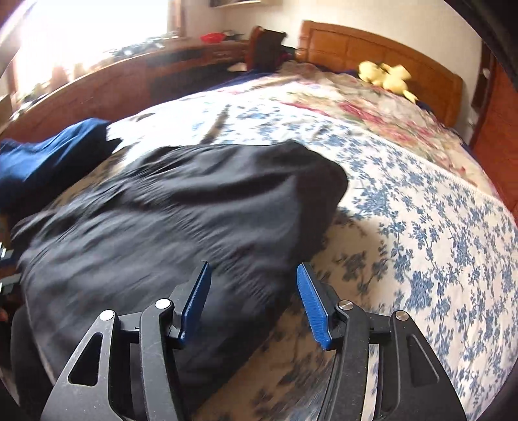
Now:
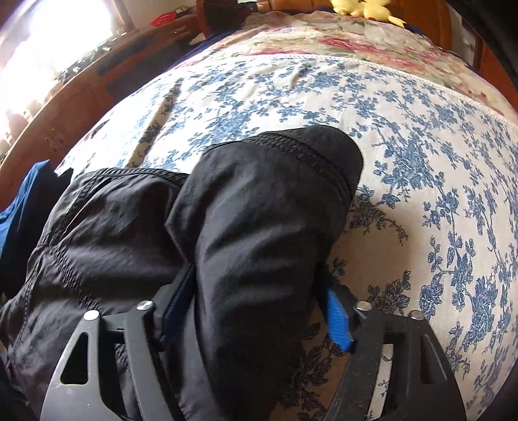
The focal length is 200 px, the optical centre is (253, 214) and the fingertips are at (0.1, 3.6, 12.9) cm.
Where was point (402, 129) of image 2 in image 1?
[377, 183]
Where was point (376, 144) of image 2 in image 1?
[357, 188]
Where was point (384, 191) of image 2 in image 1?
[355, 212]
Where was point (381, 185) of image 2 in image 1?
[354, 209]
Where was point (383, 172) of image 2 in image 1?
[357, 202]
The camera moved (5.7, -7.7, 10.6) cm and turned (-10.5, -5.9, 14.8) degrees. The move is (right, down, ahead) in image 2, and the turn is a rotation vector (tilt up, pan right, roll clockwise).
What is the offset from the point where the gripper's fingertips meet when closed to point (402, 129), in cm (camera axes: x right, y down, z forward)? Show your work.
Same point in image 1: (377, 183)
Lens distortion: too large to triangulate
Depth ~ 18.2 cm
Right of the camera ~ 18.8 cm
Down from the camera ~ -10.8 cm
From the fingertips = (right, down, depth) - fingertips = (18.8, -10.8, 18.2) - (0.1, 3.6, 12.9) = (18.7, -14.4, 5.3) cm
Between the fingers? no
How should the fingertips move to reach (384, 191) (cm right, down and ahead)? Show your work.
Same point in image 1: (355, 212)
Lens distortion: large, but it mostly cancels out here
Corrected for the turn = (355, 212) rotated by (10.5, 5.9, -14.8) degrees = (377, 142)
Disparity in y = 142 - 191 = -49 px
Pixels from centre = 142 - 214 = -72 px
Depth = (focal length * move down - pixels from centre * move ahead) / disparity = (200 * (-7.7) - (-72) * 10.6) / (-49) = (-1540 - (-763.2)) / (-49) = -776.8 / (-49) = 15.9 cm
Right of the camera ~ 12.4 cm
Down from the camera ~ -2.2 cm
From the fingertips = (right, down, depth) - fingertips = (12.4, -2.2, 15.9) - (0.1, 3.6, 12.9) = (12.3, -5.8, 3.0) cm
Between the fingers? no
